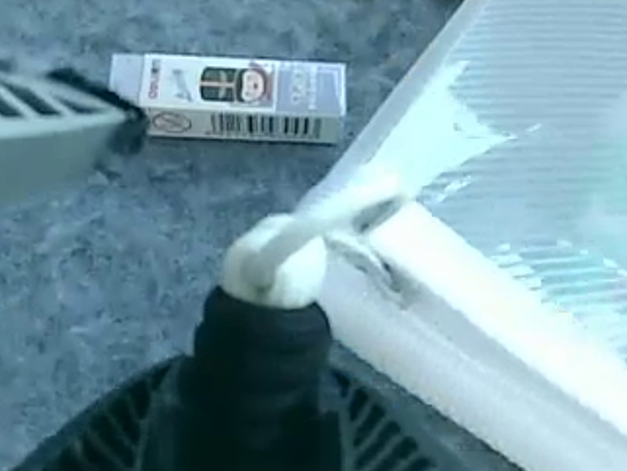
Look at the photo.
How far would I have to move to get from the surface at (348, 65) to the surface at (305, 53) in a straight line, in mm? about 13 mm
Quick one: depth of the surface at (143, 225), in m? about 0.22 m
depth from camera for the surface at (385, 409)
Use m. about 0.11 m
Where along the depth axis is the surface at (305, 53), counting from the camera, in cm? about 25 cm
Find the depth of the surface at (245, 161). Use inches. about 9 in
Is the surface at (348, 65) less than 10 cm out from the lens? no
